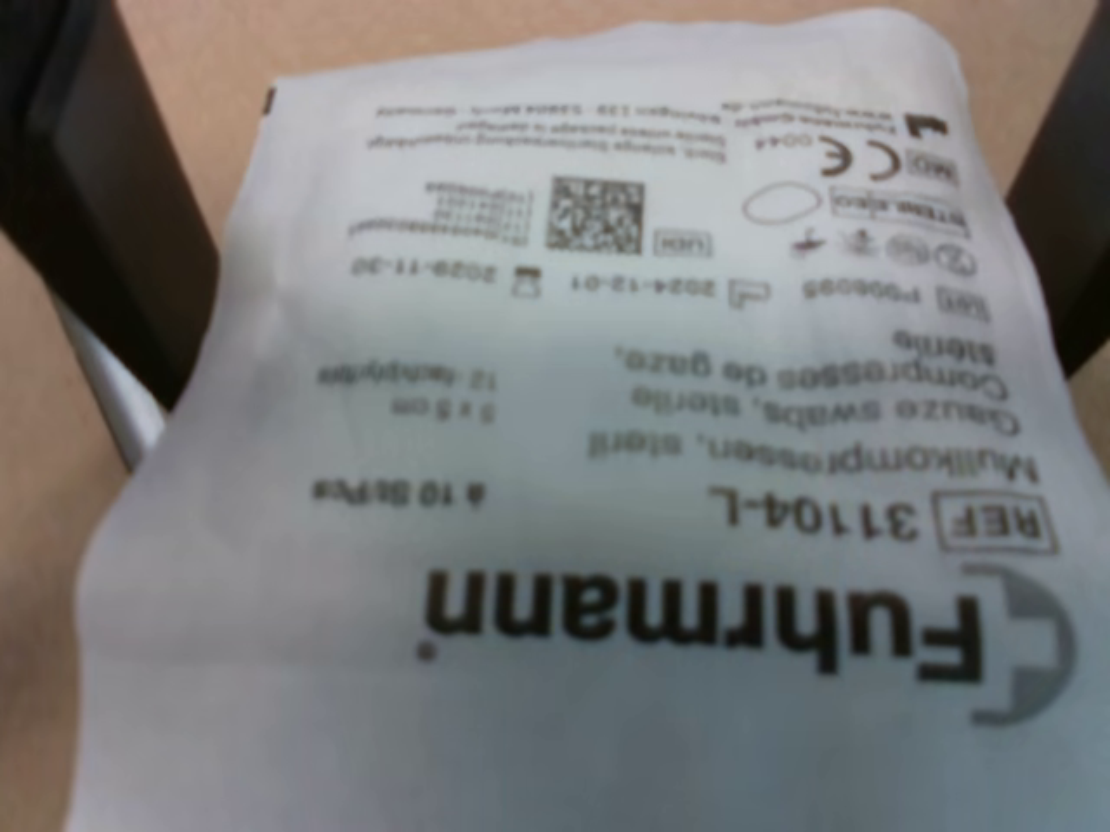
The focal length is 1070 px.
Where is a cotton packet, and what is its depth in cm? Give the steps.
Pixel: (590, 467)
Endpoints: (170, 421), (1074, 421)
Size in pixels = 1074 - 170 = 904 px
Real size ≈ 6.8 cm
Distance from the camera = focal length · real size / size in pixels = 1070 · 6.8 / 904 = 8.0 cm
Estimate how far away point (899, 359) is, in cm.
8.1
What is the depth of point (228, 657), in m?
0.071
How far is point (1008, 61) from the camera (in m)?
0.161
